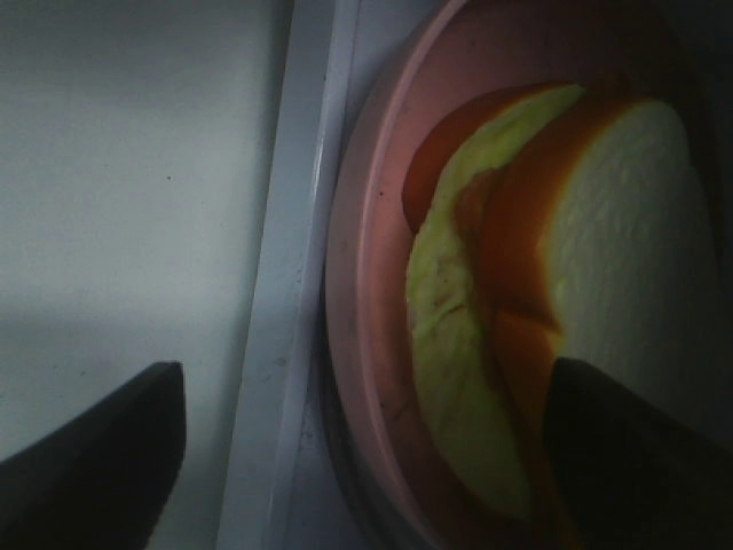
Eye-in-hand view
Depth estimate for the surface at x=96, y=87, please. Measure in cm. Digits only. 17.8
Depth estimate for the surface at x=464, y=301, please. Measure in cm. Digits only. 16.8
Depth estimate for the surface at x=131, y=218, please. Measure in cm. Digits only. 18.6
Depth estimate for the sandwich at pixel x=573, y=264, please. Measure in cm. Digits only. 15.6
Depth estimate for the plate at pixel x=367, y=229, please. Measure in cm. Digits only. 13.2
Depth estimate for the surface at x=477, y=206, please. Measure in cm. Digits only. 16.3
